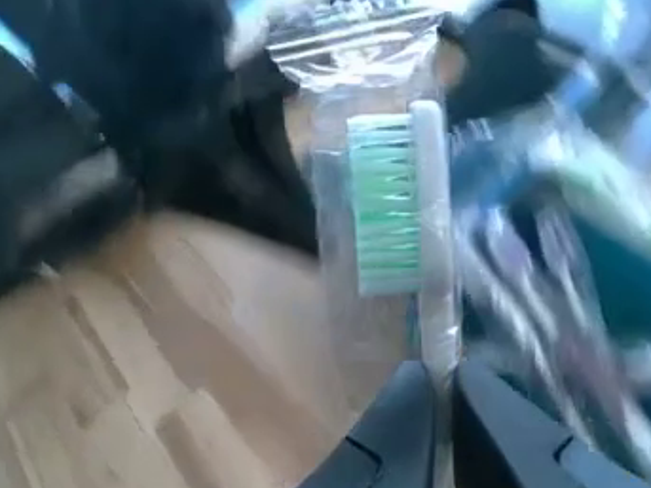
Which one is less deep in the scene, the spot at (486,378) or the spot at (251,420)? Answer: the spot at (486,378)
Depth comparison between the spot at (650,177) and the spot at (247,105): which is farther? Answer: the spot at (650,177)
distance from camera to the spot at (464,16)? Measure in inches. Answer: approximately 22.7 in
